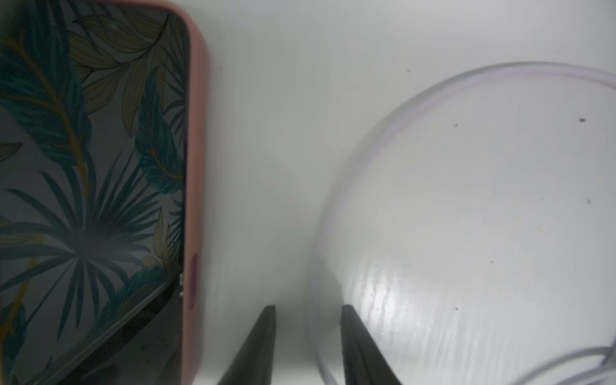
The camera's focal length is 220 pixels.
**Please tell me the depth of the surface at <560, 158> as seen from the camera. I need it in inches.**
Approximately 3.9 in

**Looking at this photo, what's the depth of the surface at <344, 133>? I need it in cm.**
Approximately 9.4 cm

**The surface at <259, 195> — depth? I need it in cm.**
Approximately 9.4 cm

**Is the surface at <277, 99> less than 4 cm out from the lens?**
No

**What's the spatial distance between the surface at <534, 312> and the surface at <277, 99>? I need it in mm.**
Approximately 153 mm

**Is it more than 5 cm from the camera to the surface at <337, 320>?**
Yes

